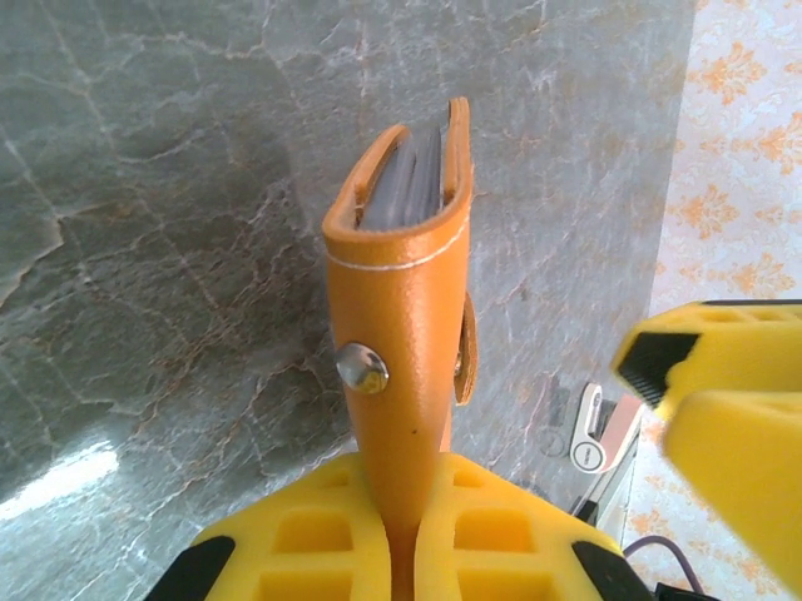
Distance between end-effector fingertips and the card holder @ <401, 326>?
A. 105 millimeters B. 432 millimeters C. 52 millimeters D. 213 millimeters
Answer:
C.
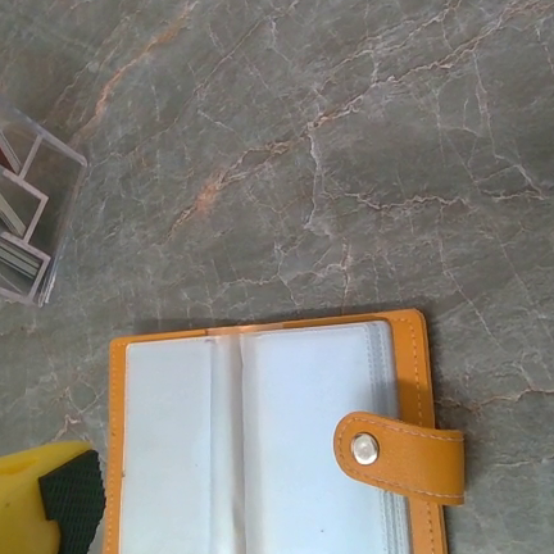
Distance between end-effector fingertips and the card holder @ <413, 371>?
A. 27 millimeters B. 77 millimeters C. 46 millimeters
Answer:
B.
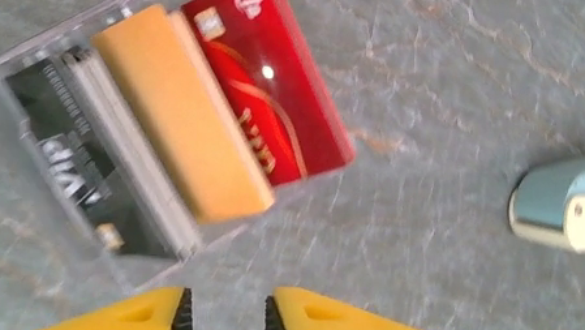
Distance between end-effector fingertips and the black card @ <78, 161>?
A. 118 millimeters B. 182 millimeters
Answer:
A.
